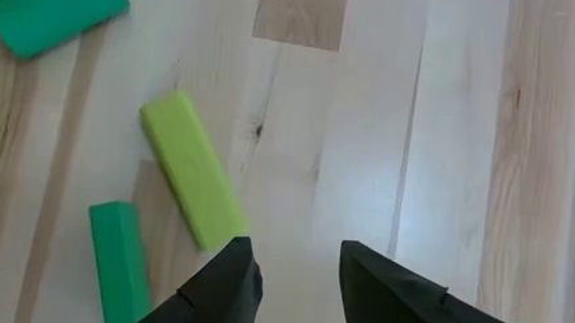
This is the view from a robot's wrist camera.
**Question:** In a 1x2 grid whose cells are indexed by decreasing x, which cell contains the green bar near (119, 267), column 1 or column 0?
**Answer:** Column 1.

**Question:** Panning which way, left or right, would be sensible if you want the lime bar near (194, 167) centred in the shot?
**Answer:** Left.

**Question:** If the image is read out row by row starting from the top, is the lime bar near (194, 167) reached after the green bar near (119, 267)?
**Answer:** No.

